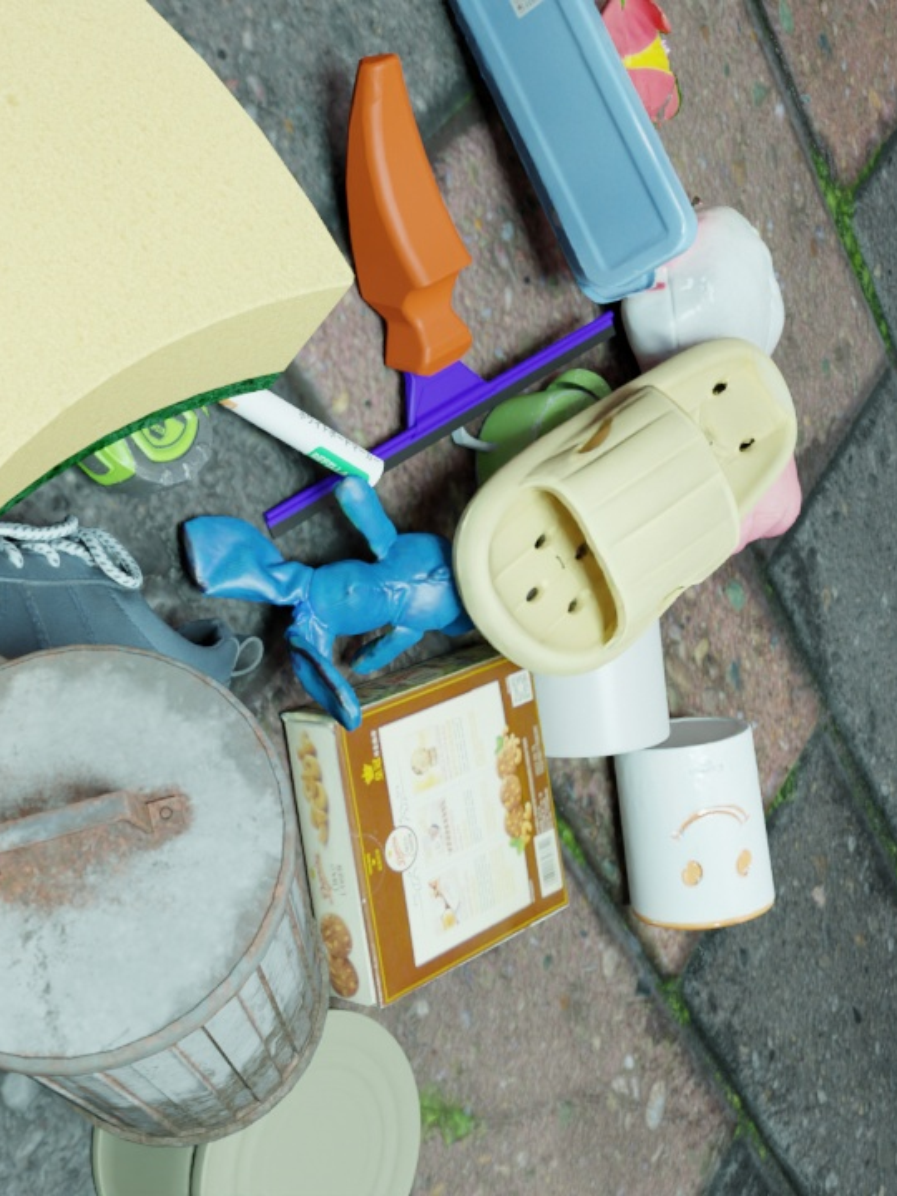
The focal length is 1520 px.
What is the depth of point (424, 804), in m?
0.74
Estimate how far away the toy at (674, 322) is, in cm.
89.1
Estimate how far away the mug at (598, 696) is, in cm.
83.3
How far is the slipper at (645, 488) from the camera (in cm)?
74.9
